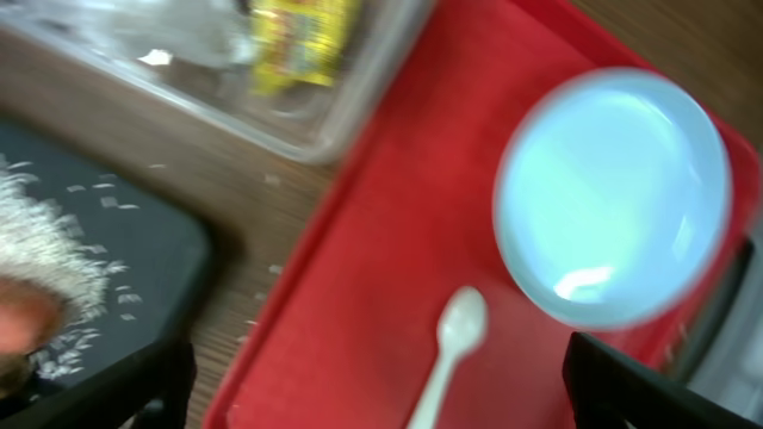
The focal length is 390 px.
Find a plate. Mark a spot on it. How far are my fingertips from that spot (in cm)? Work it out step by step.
Where the fingertips would meet: at (378, 352), depth ≈ 9.5 cm
Plate: at (613, 201), depth ≈ 30.0 cm
Ahead = object depth − fingertip depth = 30.0 − 9.5 = 20.5 cm
Right of the fingertips ≈ 18.1 cm
Down from the fingertips ≈ -4.4 cm
Straight-line distance = √(ahead² + right² + down²) = √(20.5² + 18.1² + (-4.4)²) = 27.7 cm
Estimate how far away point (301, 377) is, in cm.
28.4
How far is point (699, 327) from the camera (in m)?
0.316
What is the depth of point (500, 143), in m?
0.283
